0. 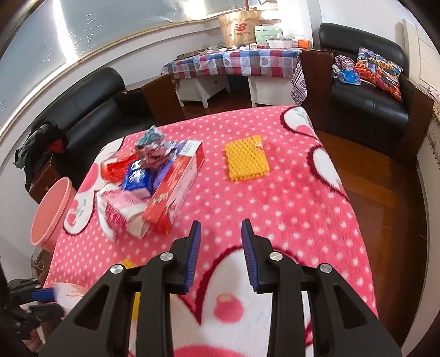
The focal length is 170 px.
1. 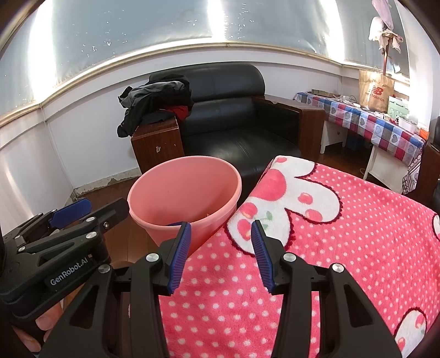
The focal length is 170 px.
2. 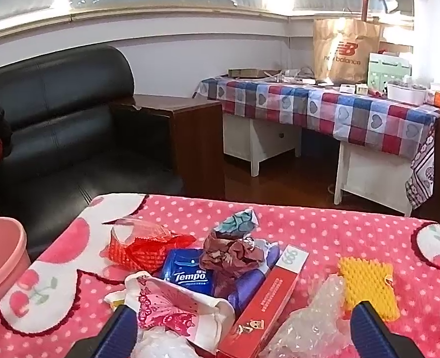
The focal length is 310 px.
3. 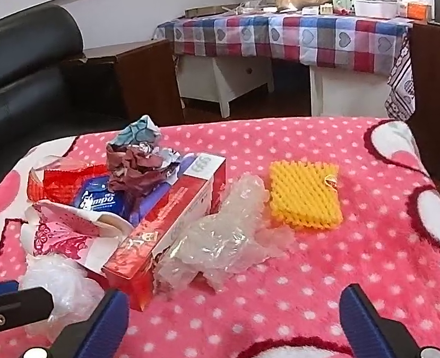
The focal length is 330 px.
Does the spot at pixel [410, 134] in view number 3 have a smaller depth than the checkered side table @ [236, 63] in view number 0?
Yes.

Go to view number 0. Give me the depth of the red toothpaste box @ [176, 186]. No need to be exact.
20 cm.

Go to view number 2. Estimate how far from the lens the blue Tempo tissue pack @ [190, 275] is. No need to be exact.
28 cm.

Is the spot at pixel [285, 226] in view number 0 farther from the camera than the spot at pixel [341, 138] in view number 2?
No.

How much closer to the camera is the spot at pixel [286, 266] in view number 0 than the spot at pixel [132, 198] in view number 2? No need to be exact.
39 cm.

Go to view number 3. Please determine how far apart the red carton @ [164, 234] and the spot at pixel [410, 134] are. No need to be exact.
29 cm.

